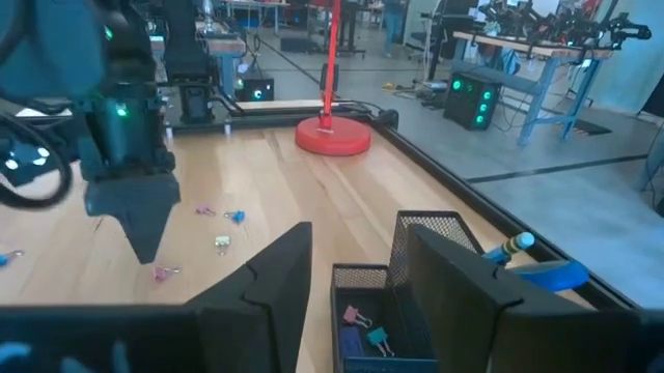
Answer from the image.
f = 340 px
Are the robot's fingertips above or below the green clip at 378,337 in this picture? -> above
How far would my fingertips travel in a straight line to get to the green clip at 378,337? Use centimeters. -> 20.7 centimeters
